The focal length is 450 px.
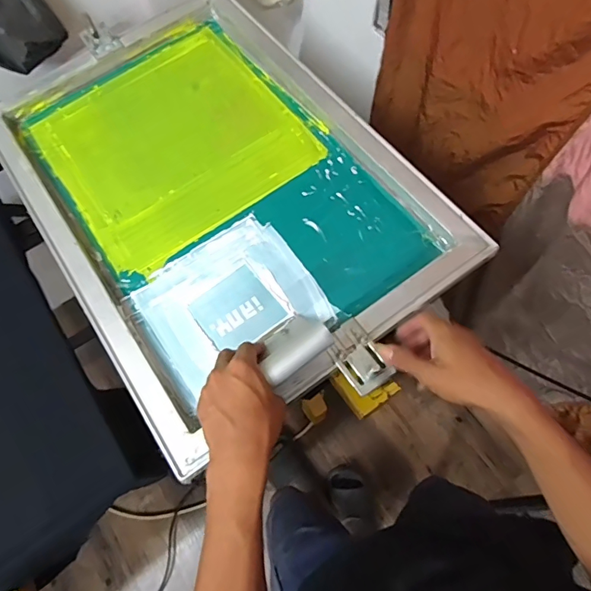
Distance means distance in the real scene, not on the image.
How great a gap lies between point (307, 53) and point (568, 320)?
2.750ft

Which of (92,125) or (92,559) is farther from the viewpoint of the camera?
(92,559)

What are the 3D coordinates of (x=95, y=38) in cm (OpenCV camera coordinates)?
(-34.1, -43.5, 74.1)

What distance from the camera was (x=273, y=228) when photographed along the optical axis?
623 mm

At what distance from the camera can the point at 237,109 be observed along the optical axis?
70.6 centimetres

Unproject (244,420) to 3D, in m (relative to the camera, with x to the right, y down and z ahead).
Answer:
(-0.046, 0.109, 0.391)

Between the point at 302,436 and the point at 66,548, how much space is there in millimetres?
825

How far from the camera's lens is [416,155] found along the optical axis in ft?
3.155

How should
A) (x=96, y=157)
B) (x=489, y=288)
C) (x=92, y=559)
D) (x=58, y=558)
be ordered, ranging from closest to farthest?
(x=58, y=558) < (x=96, y=157) < (x=489, y=288) < (x=92, y=559)

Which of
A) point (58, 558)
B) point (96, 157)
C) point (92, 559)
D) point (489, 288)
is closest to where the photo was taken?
point (58, 558)

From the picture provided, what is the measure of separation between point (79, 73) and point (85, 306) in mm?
432

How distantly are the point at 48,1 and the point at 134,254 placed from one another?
511mm

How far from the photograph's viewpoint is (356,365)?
52.1 cm

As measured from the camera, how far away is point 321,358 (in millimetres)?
529

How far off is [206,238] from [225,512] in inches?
14.74

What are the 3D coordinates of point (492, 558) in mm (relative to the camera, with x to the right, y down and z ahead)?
(196, 264, 471)

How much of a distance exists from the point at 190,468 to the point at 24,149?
0.565 meters

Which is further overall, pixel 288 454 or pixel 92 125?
pixel 288 454

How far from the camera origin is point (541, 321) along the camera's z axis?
3.069ft

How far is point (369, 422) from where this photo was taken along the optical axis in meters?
1.342

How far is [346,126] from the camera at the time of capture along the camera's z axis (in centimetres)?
66.2

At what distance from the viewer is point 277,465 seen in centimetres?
124.3
